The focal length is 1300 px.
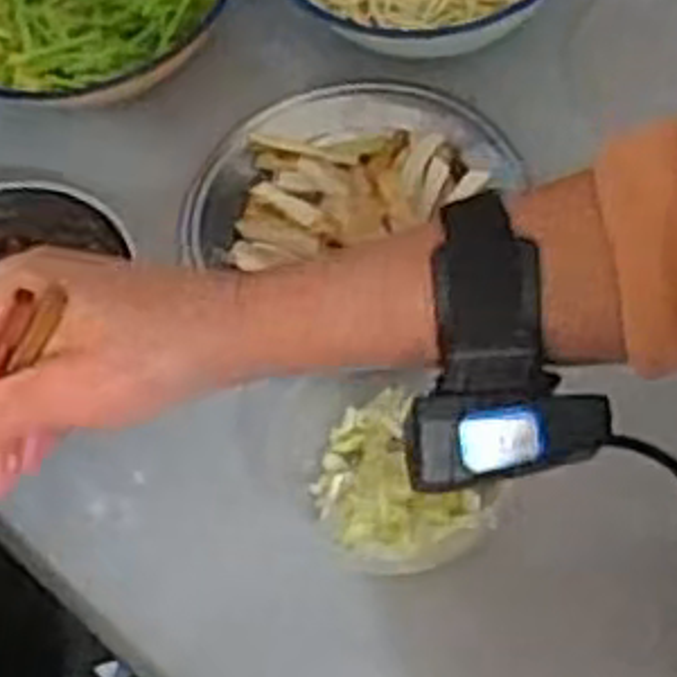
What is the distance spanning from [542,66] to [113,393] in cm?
44.3

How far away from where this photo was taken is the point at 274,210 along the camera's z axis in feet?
2.303

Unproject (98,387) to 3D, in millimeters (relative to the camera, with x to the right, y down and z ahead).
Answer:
(-76, 15, 425)

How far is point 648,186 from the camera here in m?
0.434

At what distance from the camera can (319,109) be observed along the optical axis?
2.482 feet

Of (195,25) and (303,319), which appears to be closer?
(303,319)

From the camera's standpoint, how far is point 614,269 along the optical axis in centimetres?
43.9

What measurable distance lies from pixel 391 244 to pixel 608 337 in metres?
0.082

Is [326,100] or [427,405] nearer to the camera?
[427,405]

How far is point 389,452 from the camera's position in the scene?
624mm

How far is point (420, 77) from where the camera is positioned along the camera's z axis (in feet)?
2.458

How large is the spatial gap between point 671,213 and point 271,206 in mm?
309

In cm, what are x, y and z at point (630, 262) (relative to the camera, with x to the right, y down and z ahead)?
(10.0, -2.6, 43.8)

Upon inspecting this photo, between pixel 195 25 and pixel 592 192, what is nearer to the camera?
pixel 592 192

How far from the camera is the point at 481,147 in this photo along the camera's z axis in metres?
0.738

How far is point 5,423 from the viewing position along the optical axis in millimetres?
436

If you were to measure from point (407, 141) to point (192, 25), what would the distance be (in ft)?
0.476

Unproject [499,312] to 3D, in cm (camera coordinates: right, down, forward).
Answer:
(5.5, -0.9, 43.8)

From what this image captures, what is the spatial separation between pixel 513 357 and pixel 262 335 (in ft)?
0.281

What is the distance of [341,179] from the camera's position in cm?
69.6

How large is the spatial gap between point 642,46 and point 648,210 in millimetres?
376
